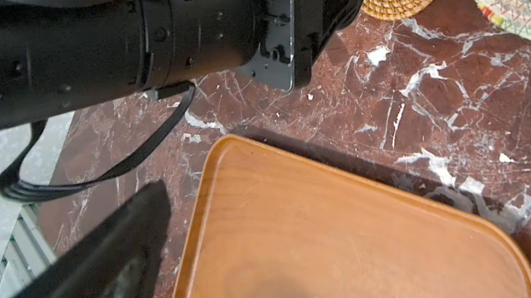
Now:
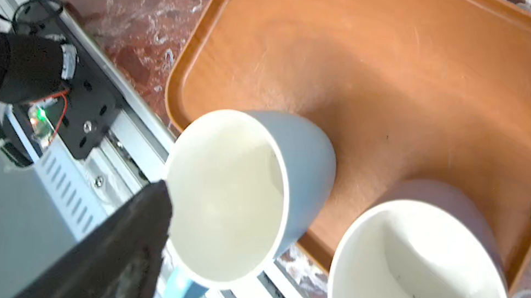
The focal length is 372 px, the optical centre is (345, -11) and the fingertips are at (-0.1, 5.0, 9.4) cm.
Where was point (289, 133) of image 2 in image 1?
out of view
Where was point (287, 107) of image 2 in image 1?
out of view
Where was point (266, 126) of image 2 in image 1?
out of view
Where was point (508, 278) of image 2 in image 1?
out of view
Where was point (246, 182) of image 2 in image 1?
out of view
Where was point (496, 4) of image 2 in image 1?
[412, 201]
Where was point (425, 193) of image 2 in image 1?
out of view
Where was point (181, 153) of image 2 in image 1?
out of view
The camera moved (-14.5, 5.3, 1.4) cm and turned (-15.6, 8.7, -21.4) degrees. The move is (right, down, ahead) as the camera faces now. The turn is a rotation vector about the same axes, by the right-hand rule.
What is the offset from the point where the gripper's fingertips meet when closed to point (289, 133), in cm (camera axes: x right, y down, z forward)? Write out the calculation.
Match in image 1: out of view, so can't triangulate
Depth ≈ 22.3 cm
Right of the camera ≈ -3.4 cm
Down from the camera ≈ 8.1 cm
From the fingertips = (right, down, depth) − fingertips = (-3.4, 8.1, 22.3) − (-0.1, 5.0, 9.4) = (-3.3, 3.1, 12.9) cm
Would the fingertips close on that exact spot? no
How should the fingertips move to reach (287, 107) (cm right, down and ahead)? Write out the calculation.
Match in image 1: out of view, so can't triangulate
Depth ≈ 31.2 cm
Right of the camera ≈ -4.9 cm
Down from the camera ≈ 9.3 cm
From the fingertips = (right, down, depth) − fingertips = (-4.9, 9.3, 31.2) − (-0.1, 5.0, 9.4) = (-4.8, 4.3, 21.8) cm
Would the fingertips close on that exact spot? no
